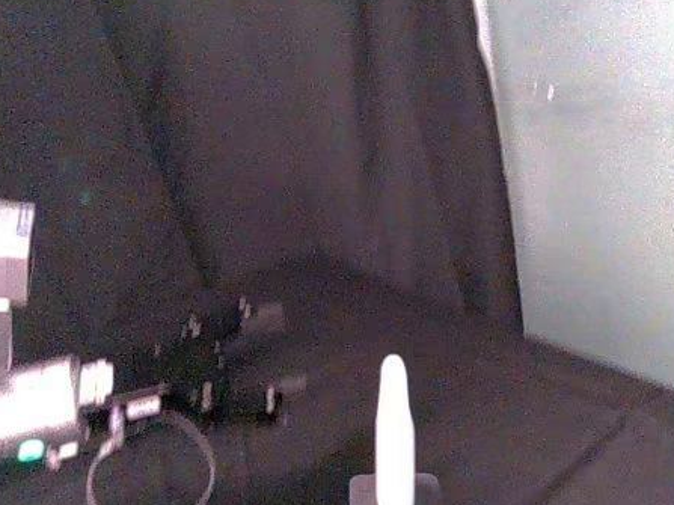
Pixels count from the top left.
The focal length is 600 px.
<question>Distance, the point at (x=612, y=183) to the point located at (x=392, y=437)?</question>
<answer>roughly 29.7 inches</answer>
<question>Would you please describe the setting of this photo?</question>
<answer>It is a workspace covered and backed with dark cloth, with a pale panel on the right.</answer>
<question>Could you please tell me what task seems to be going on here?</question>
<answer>No clear task can be made out, as a robot arm is in view but its gripper doesn't appear to be holding anything.</answer>
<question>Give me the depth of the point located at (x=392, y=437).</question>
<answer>Somewhere near 5.7 inches.</answer>
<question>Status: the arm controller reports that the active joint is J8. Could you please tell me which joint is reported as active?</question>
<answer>The active joint is reported as J8.</answer>
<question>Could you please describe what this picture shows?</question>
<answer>A white and black robot arm with a gripper and a looped cable reaches in from the left over dark fabric, with a pale upright object at the bottom and a light panel on the right.</answer>
